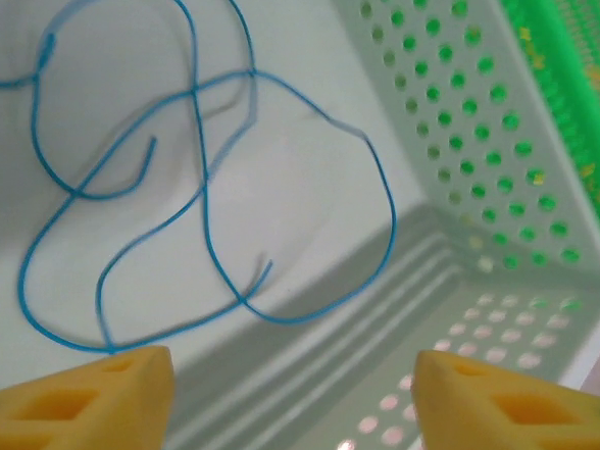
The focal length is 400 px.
pale green basket position in the image: x=450, y=127
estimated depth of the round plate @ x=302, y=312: can't see any round plate
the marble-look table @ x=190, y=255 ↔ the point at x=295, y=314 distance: not in frame
the point at x=183, y=132 depth from viewpoint: 17.8 cm
farthest of the point at x=585, y=276 and the point at x=594, y=110: the point at x=585, y=276
